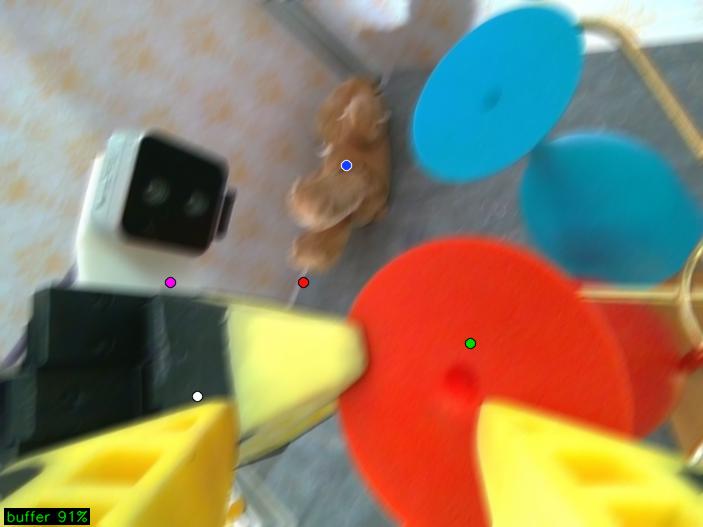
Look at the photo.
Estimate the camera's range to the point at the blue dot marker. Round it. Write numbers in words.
Fifty-eight centimetres.
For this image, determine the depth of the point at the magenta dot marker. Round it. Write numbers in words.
Eighteen centimetres.
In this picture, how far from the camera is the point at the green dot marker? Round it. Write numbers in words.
Ten centimetres.
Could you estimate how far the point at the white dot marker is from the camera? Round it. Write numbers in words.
Twelve centimetres.
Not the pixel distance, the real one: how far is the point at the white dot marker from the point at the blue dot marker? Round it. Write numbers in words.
Forty-nine centimetres.
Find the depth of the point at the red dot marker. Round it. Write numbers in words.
Seventy-two centimetres.
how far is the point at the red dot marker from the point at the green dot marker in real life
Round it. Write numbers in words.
Sixty-three centimetres.
